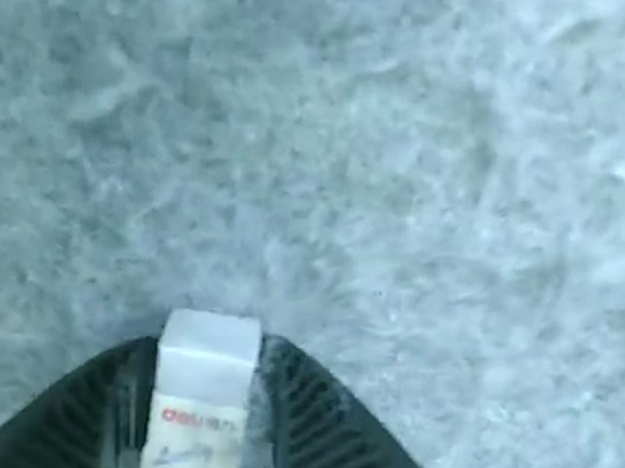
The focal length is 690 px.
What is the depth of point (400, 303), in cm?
11.8
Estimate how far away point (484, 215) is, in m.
0.112
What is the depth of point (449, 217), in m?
0.112
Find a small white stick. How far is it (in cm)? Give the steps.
Pixel: (203, 427)
Edge pixels: (144, 448), (239, 464)
Apparent size = sqrt((239 - 144)**2 + (464 - 448)**2) = 96 px
Real size ~ 1.5 cm
Depth = focal length * real size / apparent size = 690 * 1.5 / 96 = 10.8 cm
